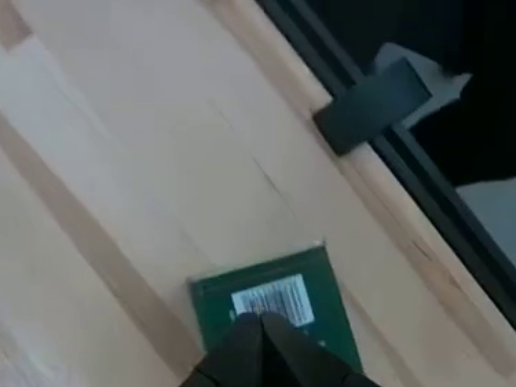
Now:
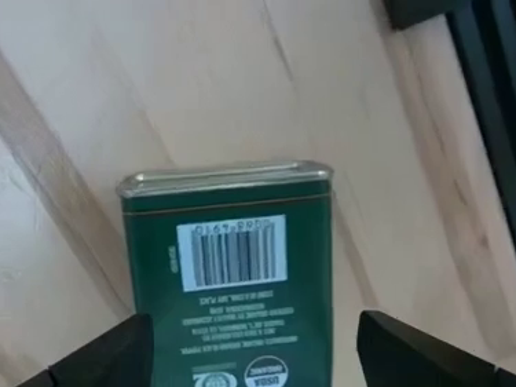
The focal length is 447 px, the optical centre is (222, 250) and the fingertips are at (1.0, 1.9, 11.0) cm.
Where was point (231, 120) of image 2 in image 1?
[248, 232]
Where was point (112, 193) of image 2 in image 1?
[175, 293]
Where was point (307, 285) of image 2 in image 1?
[330, 322]
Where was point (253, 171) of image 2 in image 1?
[272, 257]
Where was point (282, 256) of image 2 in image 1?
[307, 304]
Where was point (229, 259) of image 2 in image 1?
[271, 312]
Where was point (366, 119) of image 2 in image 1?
[339, 214]
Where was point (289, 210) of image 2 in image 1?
[303, 270]
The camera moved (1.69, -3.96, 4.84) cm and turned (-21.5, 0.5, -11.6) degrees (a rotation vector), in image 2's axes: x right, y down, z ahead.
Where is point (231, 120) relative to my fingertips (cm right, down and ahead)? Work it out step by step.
Same point in image 1: (248, 232)
Lens distortion: small
Without the rotation = (248, 232) rotated by (21.5, -0.5, 11.6) degrees = (268, 60)
Disparity in y = 60 - 120 = -60 px
Pixels from centre = 60 - 250 = -190 px
Depth = (focal length * move down - pixels from centre * move ahead) / disparity = (447 * (-3.96) - (-190) * 4.84) / (-60) = (-1770.12 - (-919.6)) / (-60) = -850.52 / (-60) = 14.2 cm
Right of the camera = (x - centre x) * depth / focal length = (231 - 222) * 14.2 / 447 = 0.3 cm
Down from the camera = (y - centre y) * depth / focal length = (120 - 250) * 14.2 / 447 = -4.1 cm
Offset = (right, down, depth) - fingertips = (0.3, -4.1, 14.2) - (1.0, 1.9, 11.0) = (-0.7, -6.0, 3.2) cm
Between the fingers? no
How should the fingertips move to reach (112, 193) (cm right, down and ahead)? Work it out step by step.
Same point in image 1: (175, 293)
Lens distortion: small
Without the rotation = (175, 293) rotated by (21.5, -0.5, 11.6) degrees = (179, 111)
Disparity in y = 111 - 193 = -82 px
Pixels from centre = 111 - 250 = -139 px
Depth = (focal length * move down - pixels from centre * move ahead) / disparity = (447 * (-3.96) - (-139) * 4.84) / (-82) = (-1770.12 - (-672.76)) / (-82) = -1097.36 / (-82) = 13.4 cm
Right of the camera = (x - centre x) * depth / focal length = (112 - 222) * 13.4 / 447 = -3.3 cm
Down from the camera = (y - centre y) * depth / focal length = (193 - 250) * 13.4 / 447 = -1.7 cm
Offset = (right, down, depth) - fingertips = (-3.3, -1.7, 13.4) - (1.0, 1.9, 11.0) = (-4.3, -3.6, 2.4) cm
Between the fingers? no
